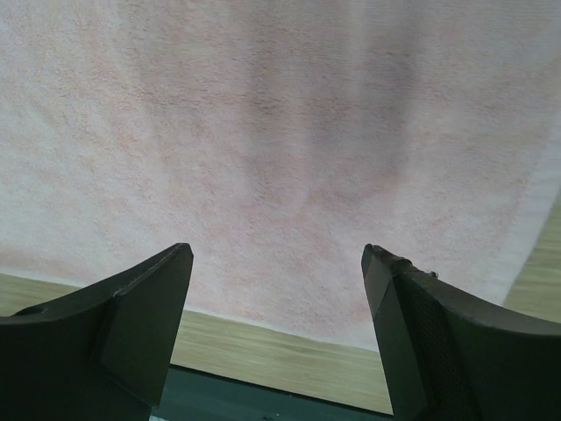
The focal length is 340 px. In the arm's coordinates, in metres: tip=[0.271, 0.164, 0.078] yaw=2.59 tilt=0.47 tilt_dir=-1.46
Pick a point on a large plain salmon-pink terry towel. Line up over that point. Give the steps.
Large plain salmon-pink terry towel: pixel (279, 136)
Where the gripper would land: (310, 188)
Gap right in the image ~ -0.019 m
Gap up in the image ~ 0.031 m
Image right, in the arm's axes = (cos(yaw), sin(yaw)) = (cos(2.59), sin(2.59)) = (-0.852, 0.524)
Image up, in the arm's axes = (-sin(yaw), cos(yaw)) = (-0.524, -0.852)
Move = gap right * image right + gap up * image up = -0.019 * (-0.852, 0.524) + 0.031 * (-0.524, -0.852) = (0.000, -0.036) m
Goal = tip + move = (0.271, 0.164) + (0.000, -0.036) = (0.271, 0.128) m
Distance to move = sqrt(0.000**2 + (-0.036)**2) = 0.036 m
Lined up already (within 0.02 m)? 0.036 >= 0.02, so no
